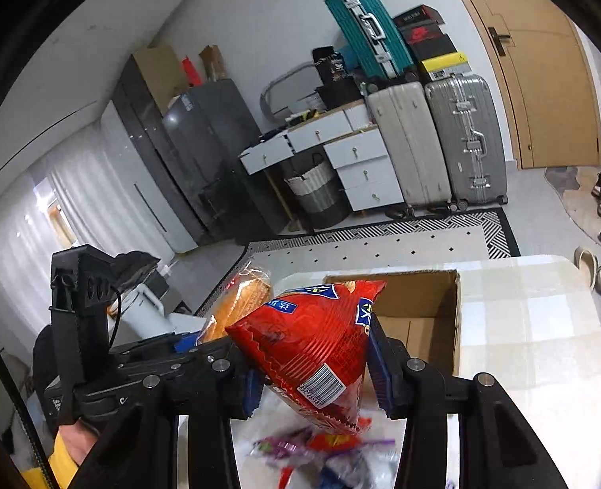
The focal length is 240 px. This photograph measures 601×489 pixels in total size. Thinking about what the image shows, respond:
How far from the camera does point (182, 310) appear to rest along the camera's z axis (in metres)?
1.952

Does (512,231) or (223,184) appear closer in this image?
(512,231)

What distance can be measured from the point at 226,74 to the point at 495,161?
8.907ft

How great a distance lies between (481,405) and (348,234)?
1.803 m

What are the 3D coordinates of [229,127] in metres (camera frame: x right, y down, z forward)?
(-0.721, -1.168, 2.168)

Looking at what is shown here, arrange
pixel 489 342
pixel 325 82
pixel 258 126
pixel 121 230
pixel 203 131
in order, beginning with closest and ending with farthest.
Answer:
pixel 489 342
pixel 325 82
pixel 203 131
pixel 258 126
pixel 121 230

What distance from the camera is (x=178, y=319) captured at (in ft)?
3.468

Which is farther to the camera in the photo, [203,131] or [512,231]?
[203,131]

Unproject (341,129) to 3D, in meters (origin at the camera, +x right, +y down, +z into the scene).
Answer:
(0.272, -0.799, 1.535)

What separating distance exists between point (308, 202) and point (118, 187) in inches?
125.35

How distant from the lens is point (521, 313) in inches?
10.25

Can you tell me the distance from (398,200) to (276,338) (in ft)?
5.729

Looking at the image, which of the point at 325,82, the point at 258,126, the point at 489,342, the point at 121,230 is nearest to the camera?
the point at 489,342

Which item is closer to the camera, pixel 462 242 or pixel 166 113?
pixel 462 242

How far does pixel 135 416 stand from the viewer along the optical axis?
0.048 m

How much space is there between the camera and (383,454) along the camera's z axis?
20.1cm

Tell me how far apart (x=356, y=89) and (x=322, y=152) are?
0.615 m

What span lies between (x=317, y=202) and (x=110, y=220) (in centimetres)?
322.1

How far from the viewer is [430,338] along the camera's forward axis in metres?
0.318

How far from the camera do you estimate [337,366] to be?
0.086m

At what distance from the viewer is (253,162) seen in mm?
2024

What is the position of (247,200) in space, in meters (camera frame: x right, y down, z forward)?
(-0.518, -0.437, 2.327)

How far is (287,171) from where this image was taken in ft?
6.940
